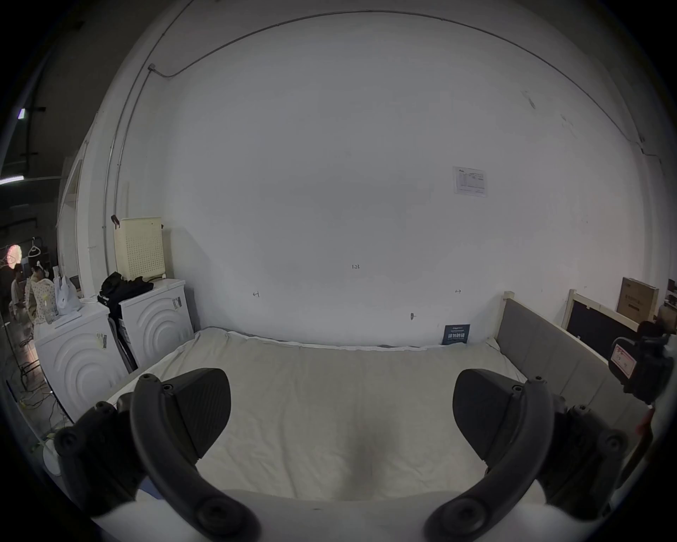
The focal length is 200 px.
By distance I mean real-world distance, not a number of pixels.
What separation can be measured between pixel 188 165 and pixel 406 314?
189.8cm

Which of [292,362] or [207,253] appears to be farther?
[207,253]

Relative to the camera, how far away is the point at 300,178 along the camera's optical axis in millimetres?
1049

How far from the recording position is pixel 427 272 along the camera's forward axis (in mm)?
1042

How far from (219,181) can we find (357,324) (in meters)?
1.310

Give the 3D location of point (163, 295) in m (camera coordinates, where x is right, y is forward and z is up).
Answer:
(-1.171, 0.999, -0.156)

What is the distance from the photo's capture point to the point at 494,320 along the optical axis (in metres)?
0.999

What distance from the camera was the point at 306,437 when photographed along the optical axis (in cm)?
50.5

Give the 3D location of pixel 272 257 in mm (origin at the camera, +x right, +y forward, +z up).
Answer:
(-397, 1163, 87)

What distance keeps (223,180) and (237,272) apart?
0.638 m

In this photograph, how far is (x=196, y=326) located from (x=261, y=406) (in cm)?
120.2

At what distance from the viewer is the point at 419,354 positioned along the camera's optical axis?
3.218ft

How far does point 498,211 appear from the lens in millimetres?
905

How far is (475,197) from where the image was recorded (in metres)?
0.918

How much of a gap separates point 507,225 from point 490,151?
0.465 m

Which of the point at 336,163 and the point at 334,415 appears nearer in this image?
the point at 334,415

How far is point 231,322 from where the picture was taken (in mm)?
1307

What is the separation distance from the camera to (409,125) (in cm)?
89.5

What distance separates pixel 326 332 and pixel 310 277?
358 millimetres

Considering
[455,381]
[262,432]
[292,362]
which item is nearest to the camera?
[262,432]

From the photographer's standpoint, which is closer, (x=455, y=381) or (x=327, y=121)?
(x=455, y=381)

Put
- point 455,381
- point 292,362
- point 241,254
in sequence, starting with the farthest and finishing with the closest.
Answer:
point 241,254 → point 292,362 → point 455,381

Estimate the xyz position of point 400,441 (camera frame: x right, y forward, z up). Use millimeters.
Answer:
(197, 477, -547)
